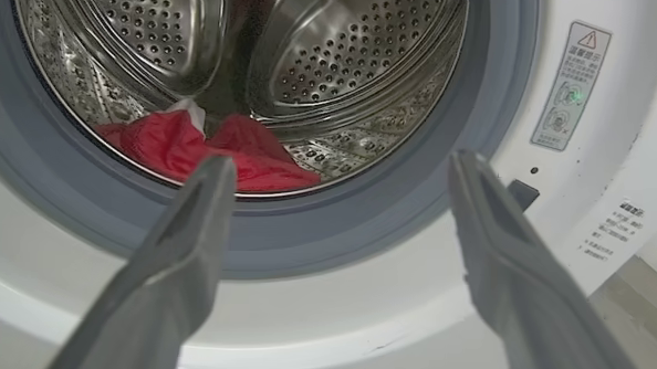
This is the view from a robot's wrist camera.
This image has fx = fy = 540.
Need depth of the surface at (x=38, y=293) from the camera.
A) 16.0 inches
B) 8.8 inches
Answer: A)
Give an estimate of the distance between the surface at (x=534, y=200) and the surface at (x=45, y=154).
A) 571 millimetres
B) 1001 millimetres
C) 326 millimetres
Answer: C)
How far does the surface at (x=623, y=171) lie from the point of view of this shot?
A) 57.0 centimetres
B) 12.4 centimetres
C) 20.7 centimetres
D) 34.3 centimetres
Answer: D)
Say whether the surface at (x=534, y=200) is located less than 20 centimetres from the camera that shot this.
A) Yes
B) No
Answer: B)
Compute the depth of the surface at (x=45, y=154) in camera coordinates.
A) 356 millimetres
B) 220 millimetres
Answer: A)
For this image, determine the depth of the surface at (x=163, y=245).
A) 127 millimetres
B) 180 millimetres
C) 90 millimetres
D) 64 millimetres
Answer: C)
